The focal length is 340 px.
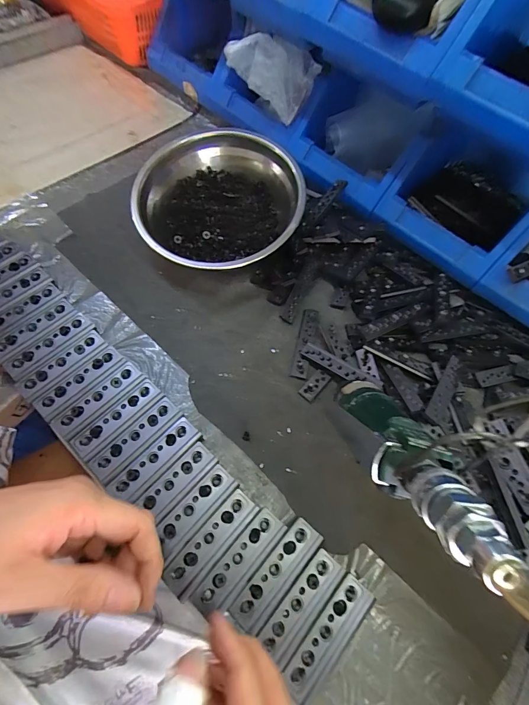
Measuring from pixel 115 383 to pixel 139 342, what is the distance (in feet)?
0.18

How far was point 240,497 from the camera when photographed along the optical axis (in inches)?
11.95

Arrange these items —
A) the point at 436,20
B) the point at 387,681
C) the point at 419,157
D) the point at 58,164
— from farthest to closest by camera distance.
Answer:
the point at 58,164
the point at 419,157
the point at 436,20
the point at 387,681

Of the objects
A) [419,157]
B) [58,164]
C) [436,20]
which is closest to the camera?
[436,20]

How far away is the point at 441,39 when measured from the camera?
0.30 metres

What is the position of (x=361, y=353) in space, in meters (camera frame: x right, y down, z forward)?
(0.107, 0.001, 0.378)

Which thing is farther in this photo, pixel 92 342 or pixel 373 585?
pixel 92 342

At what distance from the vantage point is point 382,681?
261mm

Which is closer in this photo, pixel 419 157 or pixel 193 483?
pixel 193 483

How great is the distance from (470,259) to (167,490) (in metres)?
0.41

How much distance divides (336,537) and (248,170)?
0.44 m

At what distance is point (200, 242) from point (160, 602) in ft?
1.45

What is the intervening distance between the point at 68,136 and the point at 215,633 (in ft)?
2.10

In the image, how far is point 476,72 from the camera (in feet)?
0.95

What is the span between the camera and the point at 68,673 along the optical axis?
358 millimetres

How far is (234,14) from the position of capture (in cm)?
45.2

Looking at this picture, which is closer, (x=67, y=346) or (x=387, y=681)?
(x=387, y=681)

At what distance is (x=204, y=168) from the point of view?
0.45 meters

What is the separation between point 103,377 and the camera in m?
0.34

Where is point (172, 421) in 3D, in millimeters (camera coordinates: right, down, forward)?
(-88, 66, 328)

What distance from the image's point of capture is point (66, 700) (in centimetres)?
34.7

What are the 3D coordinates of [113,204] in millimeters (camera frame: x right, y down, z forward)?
(-204, -200, 463)

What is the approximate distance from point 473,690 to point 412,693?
0.05 m
